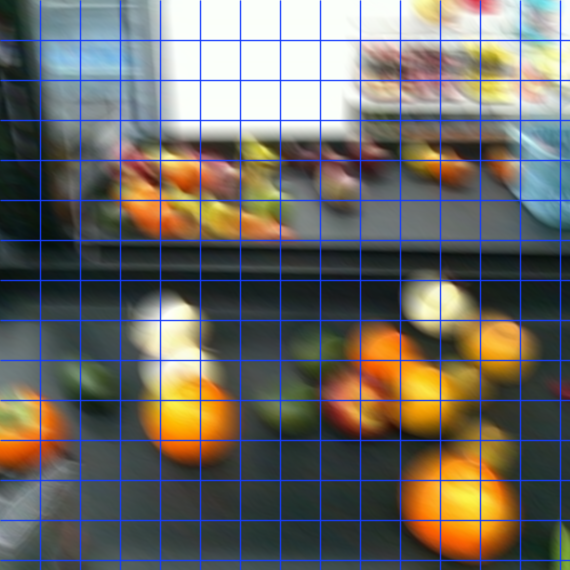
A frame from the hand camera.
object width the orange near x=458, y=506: 3.9 inches
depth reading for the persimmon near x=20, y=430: 27.3 inches
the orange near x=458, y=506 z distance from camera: 22.8 inches
